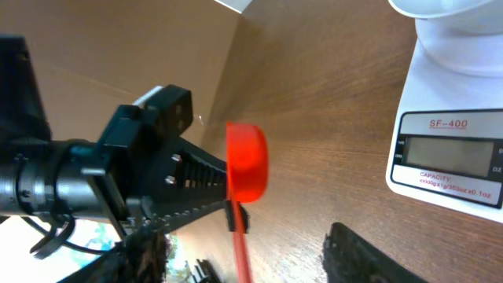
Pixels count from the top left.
**On which side of the white scale located at (444, 171) do the gripper's jaws appear in the photo, left or right?**
left

**Hey, can you tell whether the gripper is left or right of the grey display in this picture?**
left

